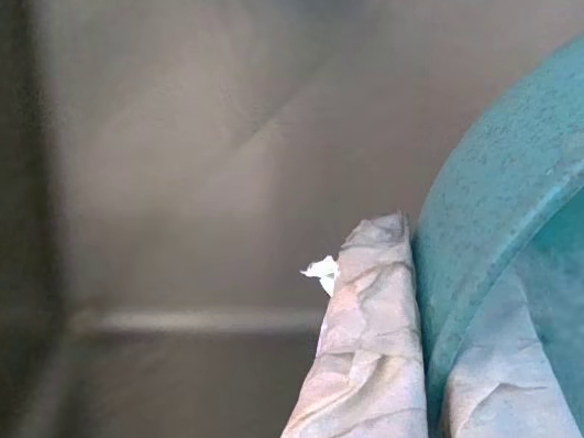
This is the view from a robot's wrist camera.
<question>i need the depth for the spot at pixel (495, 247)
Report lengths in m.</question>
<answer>The spot at pixel (495, 247) sits about 0.098 m away.</answer>
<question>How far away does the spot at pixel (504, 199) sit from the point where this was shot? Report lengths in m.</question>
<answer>Roughly 0.103 m.</answer>
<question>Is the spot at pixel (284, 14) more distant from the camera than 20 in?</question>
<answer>No.</answer>
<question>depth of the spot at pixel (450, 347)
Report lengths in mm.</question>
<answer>The depth is 101 mm.</answer>
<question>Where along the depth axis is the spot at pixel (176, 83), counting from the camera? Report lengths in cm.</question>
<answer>It's roughly 37.2 cm from the lens.</answer>
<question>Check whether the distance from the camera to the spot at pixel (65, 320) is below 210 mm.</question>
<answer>No.</answer>
